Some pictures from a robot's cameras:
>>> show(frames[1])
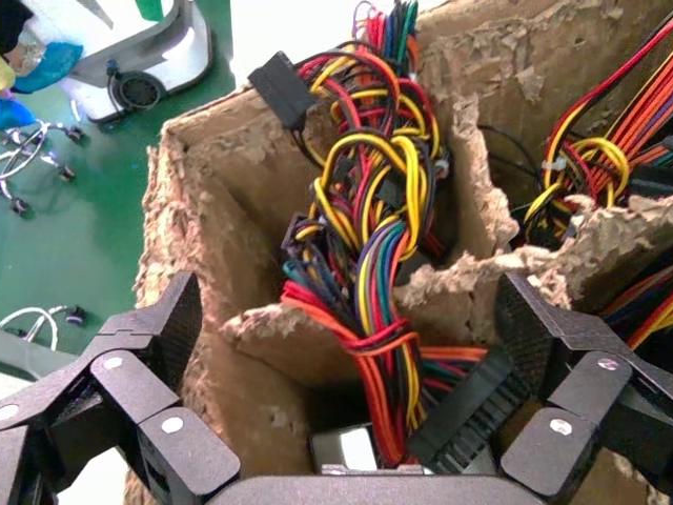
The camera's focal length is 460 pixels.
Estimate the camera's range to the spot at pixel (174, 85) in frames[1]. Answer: Approximately 1.83 metres.
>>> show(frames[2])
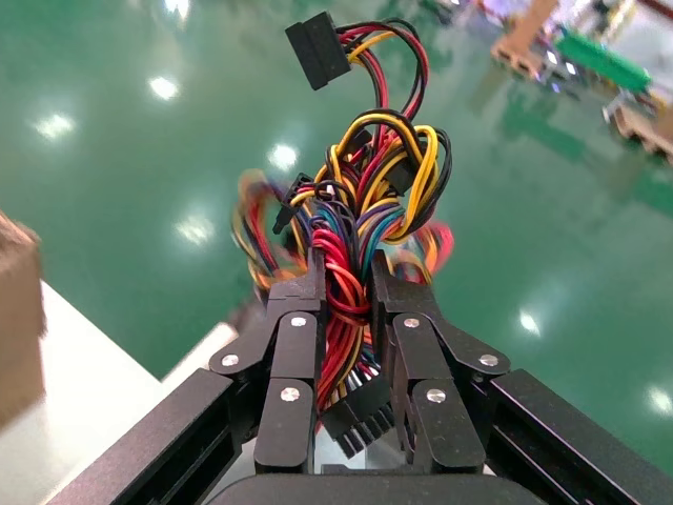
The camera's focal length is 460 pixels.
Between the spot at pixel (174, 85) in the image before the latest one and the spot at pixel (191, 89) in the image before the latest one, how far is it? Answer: Approximately 0.07 metres.
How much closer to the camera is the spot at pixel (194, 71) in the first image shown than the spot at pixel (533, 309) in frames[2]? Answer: 0.47 metres.
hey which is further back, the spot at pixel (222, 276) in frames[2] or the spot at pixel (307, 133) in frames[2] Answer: The spot at pixel (307, 133) in frames[2].
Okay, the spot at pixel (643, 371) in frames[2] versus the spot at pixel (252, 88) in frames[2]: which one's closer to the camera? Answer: The spot at pixel (643, 371) in frames[2].
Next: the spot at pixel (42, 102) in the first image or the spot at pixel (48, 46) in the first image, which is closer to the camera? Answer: The spot at pixel (48, 46) in the first image.
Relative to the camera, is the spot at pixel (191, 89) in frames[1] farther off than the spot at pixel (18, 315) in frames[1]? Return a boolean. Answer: True
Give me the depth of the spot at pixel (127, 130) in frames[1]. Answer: Approximately 1.87 metres.
